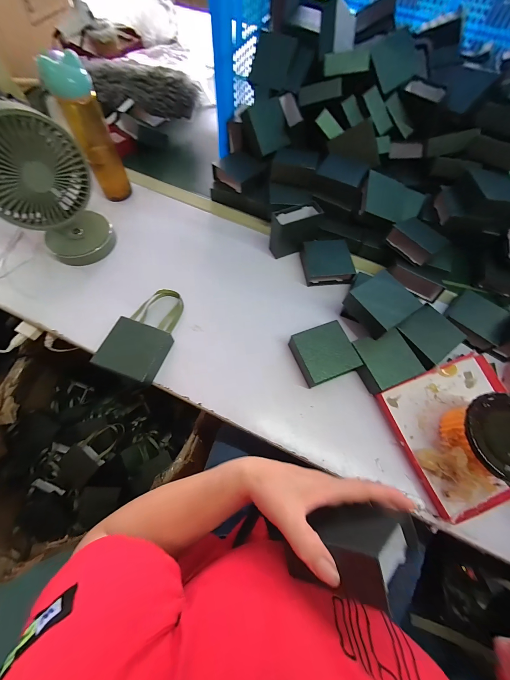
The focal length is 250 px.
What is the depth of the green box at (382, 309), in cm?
44.1
